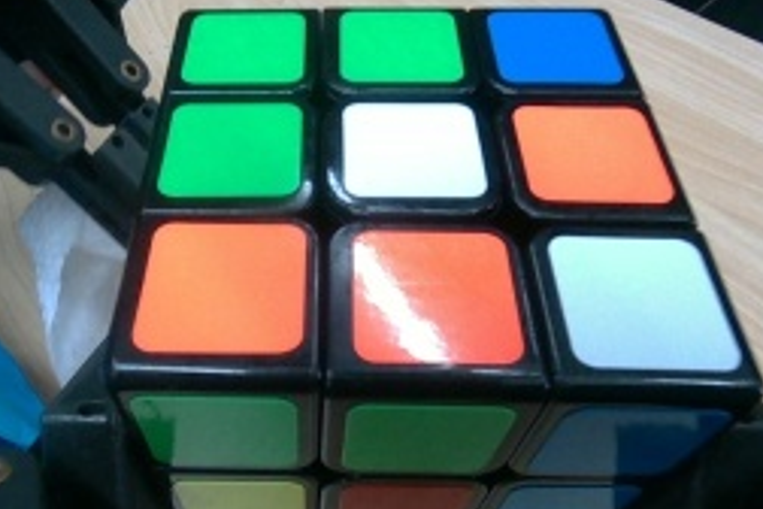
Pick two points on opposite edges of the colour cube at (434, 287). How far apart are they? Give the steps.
Physical span ≈ 4.8 cm
Edge pixels: (125, 287), (722, 287)
Span in pixels = 722 - 125 = 597 px
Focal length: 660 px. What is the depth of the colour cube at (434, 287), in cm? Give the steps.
Depth = focal length · physical span / span in pixels = 660 · 4.8 / 597 = 5.3 cm
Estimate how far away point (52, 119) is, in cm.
13.4
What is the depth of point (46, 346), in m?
0.225
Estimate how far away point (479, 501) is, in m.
0.068
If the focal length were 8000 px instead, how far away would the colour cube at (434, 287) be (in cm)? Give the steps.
Depth = focal length · physical span / span in pixels = 8000 · 4.8 / 597 = 64.3 cm
